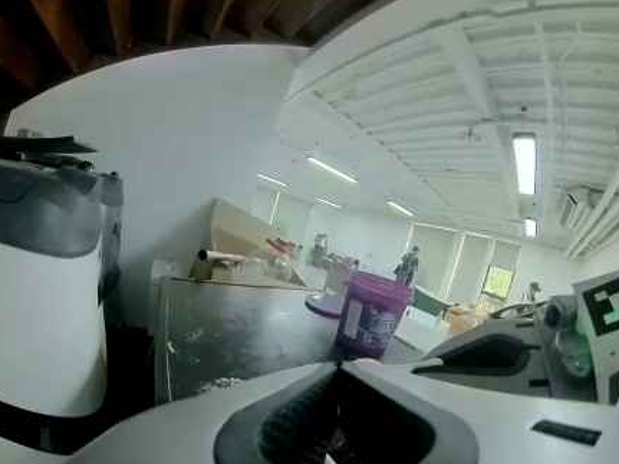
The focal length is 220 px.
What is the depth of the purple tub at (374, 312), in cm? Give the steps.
Real span ≈ 13.1 cm
Edges: (342, 310), (398, 324)
Apparent span = sqrt((398 - 342)^2 + (324 - 310)^2) = 58 px
Distance from the camera = focal length * real span / apparent span = 220 * 13.1 / 58 = 49.7 cm
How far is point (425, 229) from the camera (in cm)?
484.2
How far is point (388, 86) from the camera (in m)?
1.75
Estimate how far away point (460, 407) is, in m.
0.06
